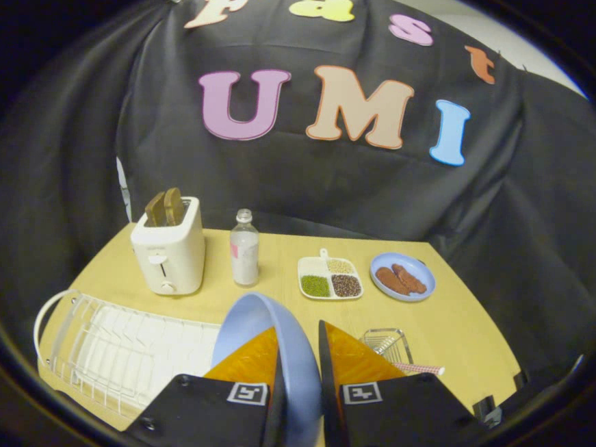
The 3D distance between the white toaster at (168, 252) and the red-and-white patterned handle at (421, 369) comes to 19.0 inches.
The distance between the camera and the red-and-white patterned handle at (421, 369) comes out to 8.3 inches.
Out of the spot at pixel (156, 248) and the spot at pixel (352, 72), closest to the camera is the spot at pixel (156, 248).
Looking at the spot at pixel (242, 336) and the wooden table at (467, 331), what sits nearer the lens is the spot at pixel (242, 336).
The spot at pixel (399, 204) appears at a camera distance of 32.8 inches.
The white toaster at (168, 252) is at a depth of 14.9 inches.
Along the camera's viewing axis, the spot at pixel (340, 346) is 4.0 inches out.
